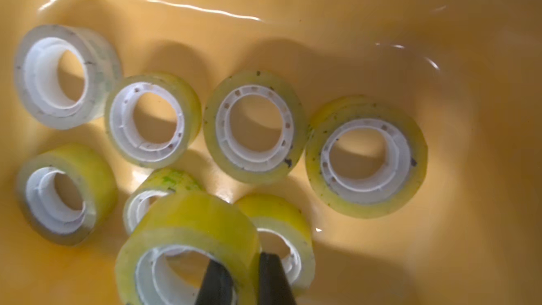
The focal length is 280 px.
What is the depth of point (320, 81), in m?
0.13
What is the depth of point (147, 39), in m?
0.14
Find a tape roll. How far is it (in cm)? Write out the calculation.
Position in the image: (65, 225)
Opposite edges: (25, 215), (112, 173)
Size in pixels = √((112 − 25)² + (215 − 173)²) = 97 px
True size ≈ 4.9 cm
Distance from the camera = focal length × true size / size in pixels = 280 × 4.9 / 97 = 14.1 cm
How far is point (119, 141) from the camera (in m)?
0.13
